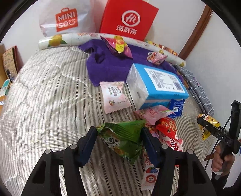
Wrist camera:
Query: Depth of the striped bed near (45, 98) from the viewer, in centimetres? Round it.
Result: 14
Query: What's the depth to the green snack packet near (122, 140), in centimetres? Round it.
Result: 10
Query: Camera distance of pixel (114, 176), in centimetres? Round it.
Result: 11
Query: How far away does pixel (90, 175) sit from the point where this was shot, in centimetres? Round it.
Result: 10
Query: distance the green snack packet near (122, 140) and pixel (60, 141)
Give it in centimetres. Round it.
Result: 10
Query: Tell me the distance from the viewpoint to pixel (57, 56). Give it in centimetres. Round it.
Result: 23
Query: How much further away from here is pixel (127, 87) than pixel (60, 141), in centimetres? Round it.
Result: 11
Query: How far away from the viewer does pixel (166, 32) sit, in centimetres? Round it.
Result: 44
